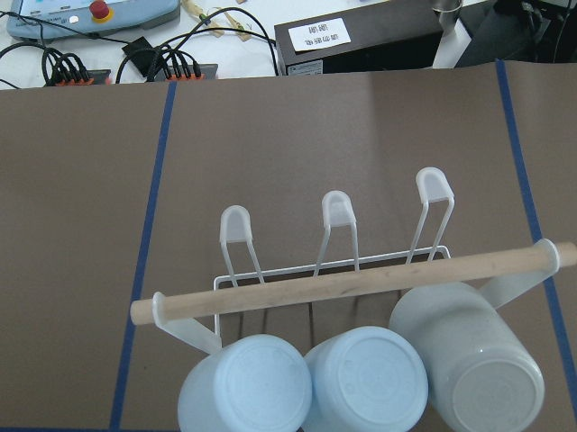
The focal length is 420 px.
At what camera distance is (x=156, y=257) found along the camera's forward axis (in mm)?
433

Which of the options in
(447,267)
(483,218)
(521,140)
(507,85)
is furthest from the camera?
(507,85)

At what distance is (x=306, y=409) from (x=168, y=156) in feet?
1.134

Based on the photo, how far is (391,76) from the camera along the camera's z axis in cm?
50.8

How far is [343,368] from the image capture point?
22.1cm

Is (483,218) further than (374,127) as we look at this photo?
No

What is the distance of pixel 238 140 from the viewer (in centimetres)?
48.6

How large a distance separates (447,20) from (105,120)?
0.503m

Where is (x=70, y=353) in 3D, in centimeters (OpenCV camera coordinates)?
(-21.0, 13.3, 39.9)

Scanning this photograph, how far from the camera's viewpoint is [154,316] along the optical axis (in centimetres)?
22.8

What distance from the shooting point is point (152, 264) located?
0.431 metres

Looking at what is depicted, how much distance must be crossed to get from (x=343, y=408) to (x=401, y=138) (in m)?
0.335

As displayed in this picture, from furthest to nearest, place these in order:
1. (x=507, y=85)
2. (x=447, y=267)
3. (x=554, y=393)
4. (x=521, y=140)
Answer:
(x=507, y=85) > (x=521, y=140) > (x=554, y=393) > (x=447, y=267)

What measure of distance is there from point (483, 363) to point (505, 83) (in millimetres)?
389

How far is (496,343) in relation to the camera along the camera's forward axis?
0.222 metres

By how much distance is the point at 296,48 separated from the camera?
0.585 meters

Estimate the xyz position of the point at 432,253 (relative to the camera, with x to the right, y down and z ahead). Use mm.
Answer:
(138, 37, 403)

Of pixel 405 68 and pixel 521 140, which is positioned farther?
pixel 405 68

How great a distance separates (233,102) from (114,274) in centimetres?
24.2

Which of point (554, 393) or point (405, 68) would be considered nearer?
point (554, 393)

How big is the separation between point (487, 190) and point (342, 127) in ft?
0.562

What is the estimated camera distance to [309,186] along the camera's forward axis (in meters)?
0.455

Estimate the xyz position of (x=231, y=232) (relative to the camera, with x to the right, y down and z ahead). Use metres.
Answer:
(-0.037, 0.011, 0.262)
